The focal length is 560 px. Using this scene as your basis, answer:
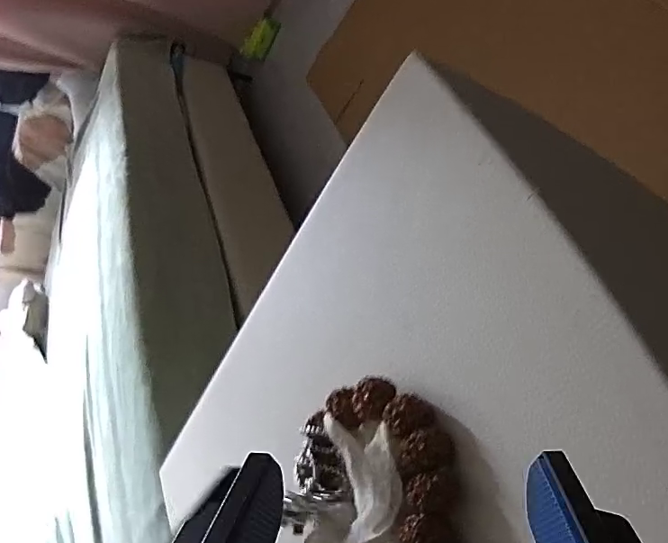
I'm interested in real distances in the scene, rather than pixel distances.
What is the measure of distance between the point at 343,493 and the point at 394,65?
0.948 m

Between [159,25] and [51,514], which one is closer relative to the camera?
[51,514]

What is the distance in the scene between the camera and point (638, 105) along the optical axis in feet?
1.907

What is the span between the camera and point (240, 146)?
3.888 feet

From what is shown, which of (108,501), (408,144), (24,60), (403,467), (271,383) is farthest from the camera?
(24,60)

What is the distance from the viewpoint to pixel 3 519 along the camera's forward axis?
1086mm

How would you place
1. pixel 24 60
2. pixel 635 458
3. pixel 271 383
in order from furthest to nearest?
pixel 24 60 → pixel 271 383 → pixel 635 458

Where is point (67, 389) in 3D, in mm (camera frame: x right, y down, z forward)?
(-578, 238, 1079)

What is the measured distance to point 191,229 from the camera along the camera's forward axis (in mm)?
869

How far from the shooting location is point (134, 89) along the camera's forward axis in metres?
1.159

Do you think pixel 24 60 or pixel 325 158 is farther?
pixel 24 60

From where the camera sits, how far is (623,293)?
162 mm

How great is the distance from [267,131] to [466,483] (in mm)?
1342

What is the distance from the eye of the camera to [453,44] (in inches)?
34.93

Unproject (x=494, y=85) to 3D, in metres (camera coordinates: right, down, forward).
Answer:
(0.239, -0.289, 0.795)

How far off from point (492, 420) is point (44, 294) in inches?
73.10

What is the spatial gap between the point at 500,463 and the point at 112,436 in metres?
0.641

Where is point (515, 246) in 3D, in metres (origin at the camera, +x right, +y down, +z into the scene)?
(0.064, -0.010, 0.189)

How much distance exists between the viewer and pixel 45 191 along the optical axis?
1.715m

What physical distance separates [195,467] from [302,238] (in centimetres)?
21.9

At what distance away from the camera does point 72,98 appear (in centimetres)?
144.8

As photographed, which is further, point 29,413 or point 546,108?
point 29,413

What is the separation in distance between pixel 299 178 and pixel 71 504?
0.884 m
